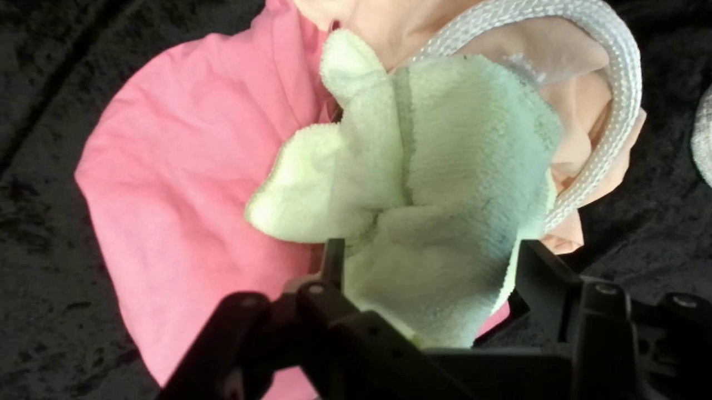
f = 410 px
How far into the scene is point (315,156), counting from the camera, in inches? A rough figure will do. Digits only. 8
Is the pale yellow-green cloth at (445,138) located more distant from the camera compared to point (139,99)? No.
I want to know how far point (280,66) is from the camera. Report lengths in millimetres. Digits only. 232
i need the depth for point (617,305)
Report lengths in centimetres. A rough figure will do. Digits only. 11
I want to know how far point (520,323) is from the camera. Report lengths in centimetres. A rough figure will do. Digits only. 33
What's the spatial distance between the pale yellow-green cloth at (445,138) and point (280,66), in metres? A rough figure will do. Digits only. 0.12
